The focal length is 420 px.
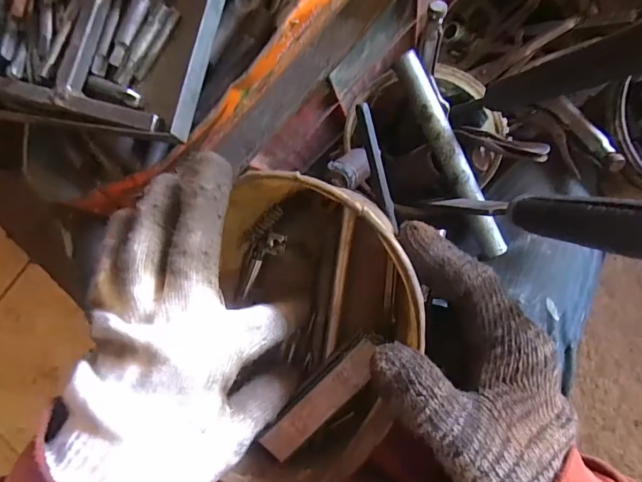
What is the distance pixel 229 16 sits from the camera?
0.285m

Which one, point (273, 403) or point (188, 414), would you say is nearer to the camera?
point (188, 414)

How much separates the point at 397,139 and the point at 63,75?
0.356 metres

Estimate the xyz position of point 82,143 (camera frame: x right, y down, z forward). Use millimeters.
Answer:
(-170, -70, 313)

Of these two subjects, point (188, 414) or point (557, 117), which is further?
point (557, 117)

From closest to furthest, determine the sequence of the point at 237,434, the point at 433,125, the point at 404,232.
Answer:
the point at 237,434
the point at 404,232
the point at 433,125

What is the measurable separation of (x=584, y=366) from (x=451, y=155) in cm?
41.0

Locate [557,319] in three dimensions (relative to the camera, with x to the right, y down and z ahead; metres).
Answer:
(0.228, 0.076, 0.398)

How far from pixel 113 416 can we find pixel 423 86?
373 mm

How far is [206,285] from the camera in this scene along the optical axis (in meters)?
0.234

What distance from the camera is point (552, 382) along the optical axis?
0.711ft

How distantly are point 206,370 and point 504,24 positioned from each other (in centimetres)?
57.5

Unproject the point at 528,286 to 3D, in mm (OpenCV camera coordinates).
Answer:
(204, 45, 407)

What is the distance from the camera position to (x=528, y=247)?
0.428 m

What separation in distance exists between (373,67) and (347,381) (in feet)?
1.308

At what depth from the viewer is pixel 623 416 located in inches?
22.97

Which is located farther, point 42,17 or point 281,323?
point 42,17

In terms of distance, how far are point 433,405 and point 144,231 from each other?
6.95 inches

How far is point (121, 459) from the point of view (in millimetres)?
201

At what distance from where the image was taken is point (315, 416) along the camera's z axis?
267mm

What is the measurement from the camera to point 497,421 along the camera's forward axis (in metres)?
0.205

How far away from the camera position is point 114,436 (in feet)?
0.658

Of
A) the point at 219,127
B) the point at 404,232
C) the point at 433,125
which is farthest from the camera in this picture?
the point at 433,125
